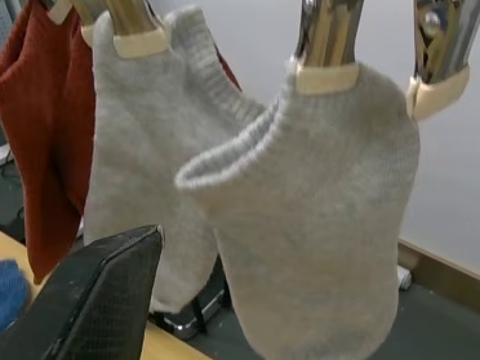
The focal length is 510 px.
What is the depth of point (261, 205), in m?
0.184
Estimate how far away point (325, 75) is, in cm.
15.6
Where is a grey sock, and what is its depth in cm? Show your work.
Position in the image: (303, 198)
Endpoints: (223, 261), (414, 173)
Size in pixels = sqrt((414 - 223)^2 + (261 - 173)^2) = 210 px
Actual size ≈ 8.3 cm
Depth = focal length * actual size / size in pixels = 510 * 8.3 / 210 = 20.2 cm
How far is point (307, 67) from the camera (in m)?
0.155
